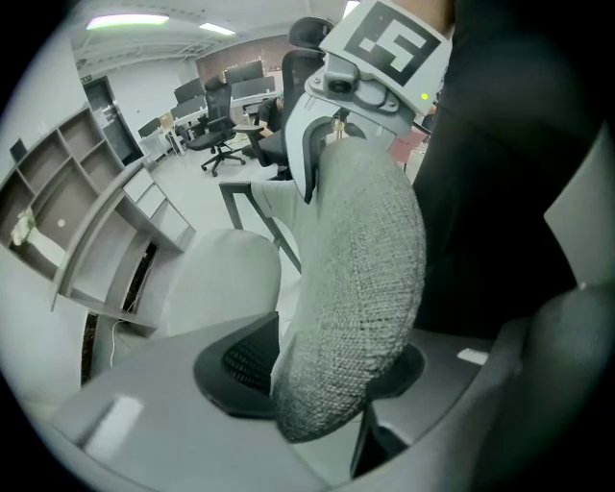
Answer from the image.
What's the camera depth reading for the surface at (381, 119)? The surface at (381, 119) has a depth from the camera of 10.7 centimetres.
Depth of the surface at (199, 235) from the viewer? In this image, the depth of the surface at (199, 235) is roughly 108.5 centimetres.
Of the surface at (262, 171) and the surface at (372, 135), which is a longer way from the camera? Of the two, the surface at (262, 171) and the surface at (372, 135), the farther is the surface at (262, 171).
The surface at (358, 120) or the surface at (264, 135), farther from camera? Between the surface at (358, 120) and the surface at (264, 135), the more distant from the lens is the surface at (264, 135).
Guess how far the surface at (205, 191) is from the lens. The distance from the camera to the surface at (205, 191) comes out to 141.7 centimetres.
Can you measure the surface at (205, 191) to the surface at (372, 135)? A straight line from the surface at (205, 191) to the surface at (372, 135) would be 186.1 centimetres long.
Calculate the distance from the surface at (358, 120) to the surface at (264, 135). The 3D distance between the surface at (358, 120) and the surface at (264, 135) comes to 169.0 centimetres.
